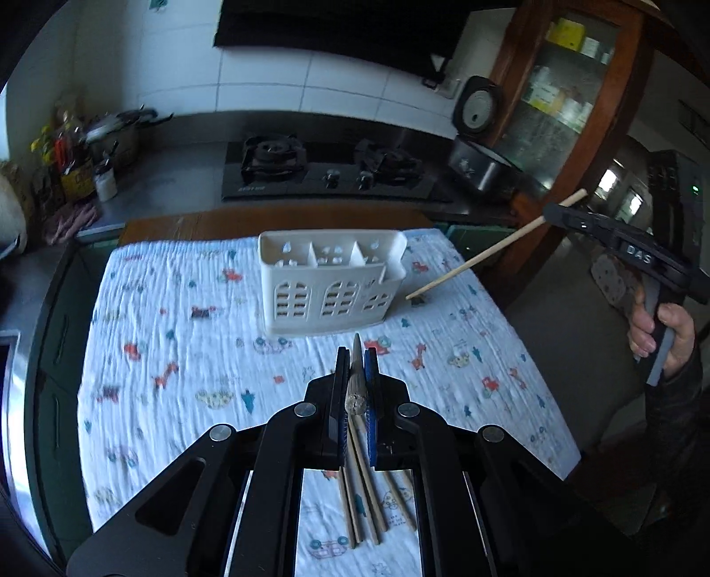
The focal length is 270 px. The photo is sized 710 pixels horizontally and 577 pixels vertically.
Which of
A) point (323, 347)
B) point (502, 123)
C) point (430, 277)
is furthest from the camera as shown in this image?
point (502, 123)

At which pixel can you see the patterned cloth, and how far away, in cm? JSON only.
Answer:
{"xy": [178, 355], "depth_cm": 31.5}

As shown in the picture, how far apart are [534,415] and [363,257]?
1.356 feet

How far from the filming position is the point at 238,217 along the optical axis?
54.5 cm

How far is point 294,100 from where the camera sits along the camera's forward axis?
2.787 ft

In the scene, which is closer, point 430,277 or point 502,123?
point 430,277

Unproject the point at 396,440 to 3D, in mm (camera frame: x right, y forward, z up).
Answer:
(10, 64, -41)

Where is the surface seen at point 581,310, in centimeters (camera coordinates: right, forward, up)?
(227.2, 209.3, -24.5)

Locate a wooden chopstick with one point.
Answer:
(356, 391)

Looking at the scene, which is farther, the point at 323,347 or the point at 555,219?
the point at 323,347

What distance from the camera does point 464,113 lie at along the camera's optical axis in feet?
3.019

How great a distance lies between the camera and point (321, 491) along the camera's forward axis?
25.3cm

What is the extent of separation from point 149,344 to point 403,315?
41.7 centimetres

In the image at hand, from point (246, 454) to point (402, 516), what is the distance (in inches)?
12.28

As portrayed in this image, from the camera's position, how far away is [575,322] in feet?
6.304

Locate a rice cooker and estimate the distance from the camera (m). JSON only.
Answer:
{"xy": [479, 164], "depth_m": 0.913}

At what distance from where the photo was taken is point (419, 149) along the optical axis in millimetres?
1177

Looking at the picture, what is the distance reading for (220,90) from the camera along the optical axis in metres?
0.705

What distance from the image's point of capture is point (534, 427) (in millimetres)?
360

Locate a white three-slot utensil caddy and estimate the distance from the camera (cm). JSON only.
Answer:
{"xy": [331, 284], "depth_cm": 32.3}

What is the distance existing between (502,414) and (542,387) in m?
0.136
